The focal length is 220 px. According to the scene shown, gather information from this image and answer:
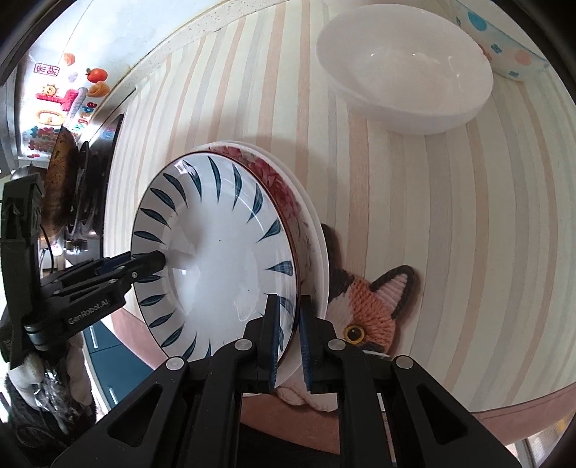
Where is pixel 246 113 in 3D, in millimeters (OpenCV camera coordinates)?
(-40, -130, 189)

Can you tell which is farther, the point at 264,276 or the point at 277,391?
the point at 277,391

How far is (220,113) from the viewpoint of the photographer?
0.669 ft

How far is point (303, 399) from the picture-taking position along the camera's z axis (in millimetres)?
170

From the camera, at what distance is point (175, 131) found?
0.236 meters

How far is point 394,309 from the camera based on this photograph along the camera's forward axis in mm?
141

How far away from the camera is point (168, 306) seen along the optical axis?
18.2 cm

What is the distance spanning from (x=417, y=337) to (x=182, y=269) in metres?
0.201

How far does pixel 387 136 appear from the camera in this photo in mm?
139

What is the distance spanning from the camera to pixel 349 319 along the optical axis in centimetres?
15.4

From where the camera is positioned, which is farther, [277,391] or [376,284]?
[277,391]

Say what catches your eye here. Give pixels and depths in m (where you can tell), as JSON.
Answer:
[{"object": "knitted cat mat", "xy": [371, 306], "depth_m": 0.148}, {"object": "pan", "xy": [61, 180]}, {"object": "white bowl", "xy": [407, 76], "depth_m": 0.126}, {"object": "dotted bowl", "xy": [504, 47]}]

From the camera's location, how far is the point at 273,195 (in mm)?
128

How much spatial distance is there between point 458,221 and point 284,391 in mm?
205

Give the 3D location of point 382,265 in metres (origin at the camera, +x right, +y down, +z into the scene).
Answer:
(0.066, 0.014, 0.145)

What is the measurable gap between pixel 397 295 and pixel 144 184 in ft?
1.097

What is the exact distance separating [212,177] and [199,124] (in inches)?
4.64
